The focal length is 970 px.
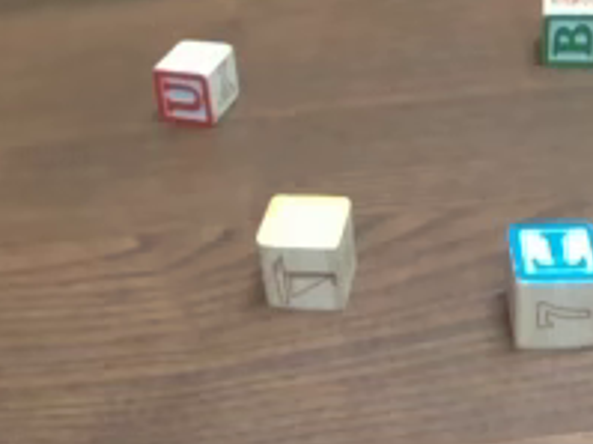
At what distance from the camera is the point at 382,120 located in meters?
0.456

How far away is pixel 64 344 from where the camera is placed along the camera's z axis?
0.360m

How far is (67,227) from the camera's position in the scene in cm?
41.6

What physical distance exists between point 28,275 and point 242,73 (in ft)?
0.566

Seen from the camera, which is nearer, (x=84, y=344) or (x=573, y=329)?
(x=573, y=329)

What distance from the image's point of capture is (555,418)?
30.8 centimetres

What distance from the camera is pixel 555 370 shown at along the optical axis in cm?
32.4

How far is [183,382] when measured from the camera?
338 mm

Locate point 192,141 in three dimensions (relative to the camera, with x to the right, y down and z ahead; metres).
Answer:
(-0.049, -0.039, 0.460)

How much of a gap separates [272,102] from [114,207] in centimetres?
10.4

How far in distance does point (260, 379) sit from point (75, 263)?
105 mm

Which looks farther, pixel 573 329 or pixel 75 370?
pixel 75 370

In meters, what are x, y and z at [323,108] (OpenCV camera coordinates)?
(0.013, -0.056, 0.473)

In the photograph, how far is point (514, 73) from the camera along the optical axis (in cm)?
47.9

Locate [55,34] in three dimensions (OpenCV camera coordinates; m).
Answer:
(-0.146, -0.114, 0.577)

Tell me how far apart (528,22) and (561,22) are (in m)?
0.060

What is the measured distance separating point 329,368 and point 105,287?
0.100 m

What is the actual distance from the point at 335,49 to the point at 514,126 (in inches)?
4.82

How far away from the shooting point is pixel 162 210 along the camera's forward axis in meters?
0.420

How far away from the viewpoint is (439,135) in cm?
44.2
